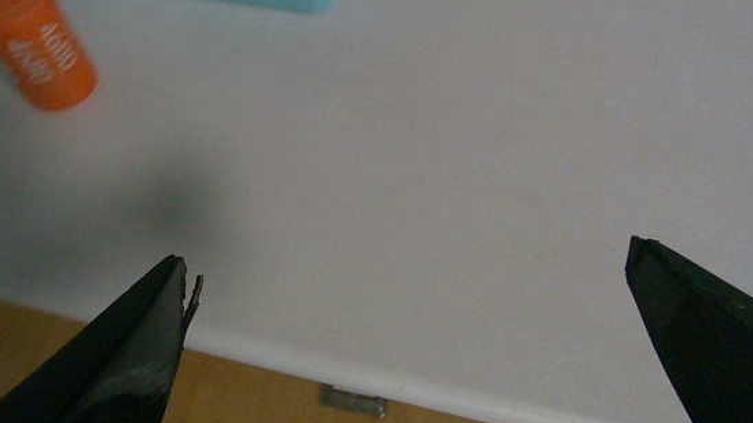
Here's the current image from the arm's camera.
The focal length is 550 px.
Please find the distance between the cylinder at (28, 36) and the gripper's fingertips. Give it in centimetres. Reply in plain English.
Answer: Straight-line range from the fingertips to the cylinder at (28, 36): 26.5 centimetres.
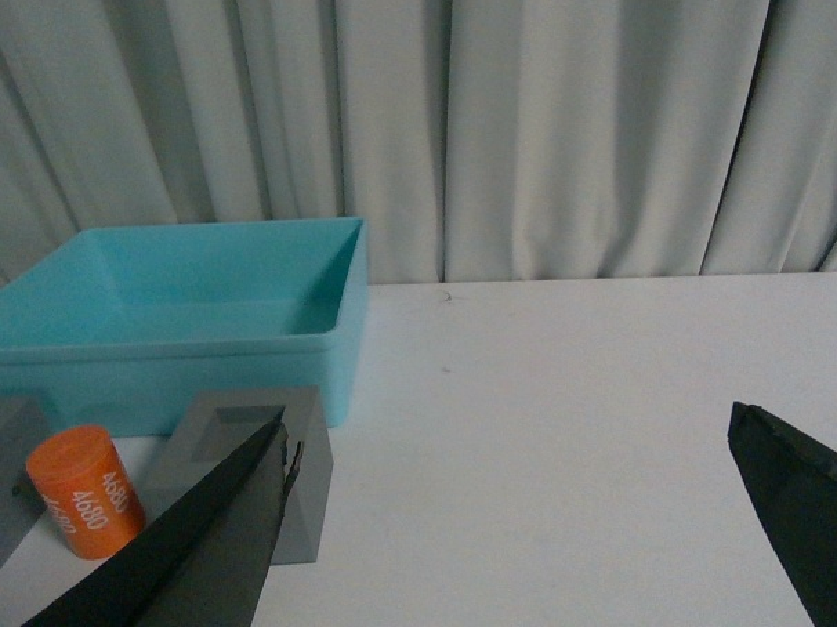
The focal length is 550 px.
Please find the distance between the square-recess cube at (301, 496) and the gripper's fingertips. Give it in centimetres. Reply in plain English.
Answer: Straight-line range from the fingertips to the square-recess cube at (301, 496): 27.0 centimetres.
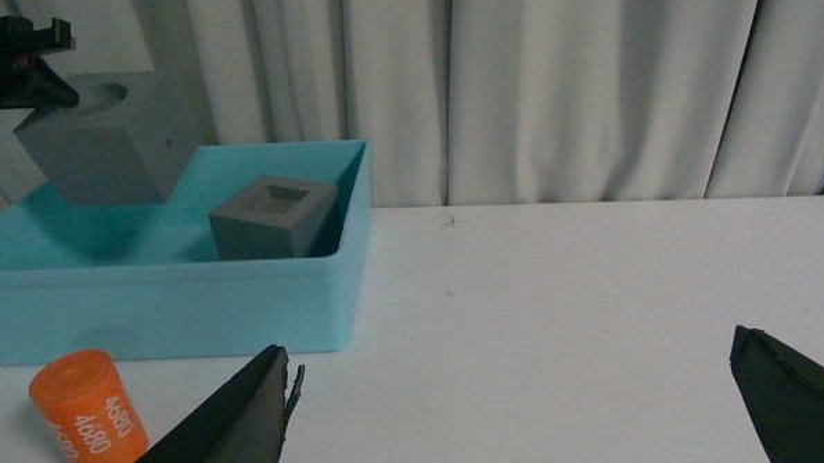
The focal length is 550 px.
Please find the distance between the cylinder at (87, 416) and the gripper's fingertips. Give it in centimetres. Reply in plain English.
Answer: Straight-line range from the fingertips to the cylinder at (87, 416): 34.4 centimetres.
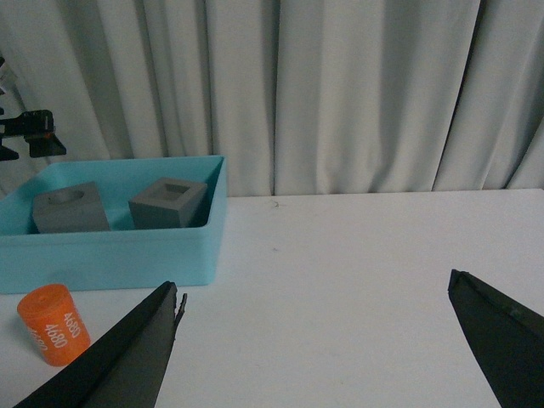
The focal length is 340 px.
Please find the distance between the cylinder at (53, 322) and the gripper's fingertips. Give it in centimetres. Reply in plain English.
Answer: Straight-line range from the fingertips to the cylinder at (53, 322): 34.3 centimetres.
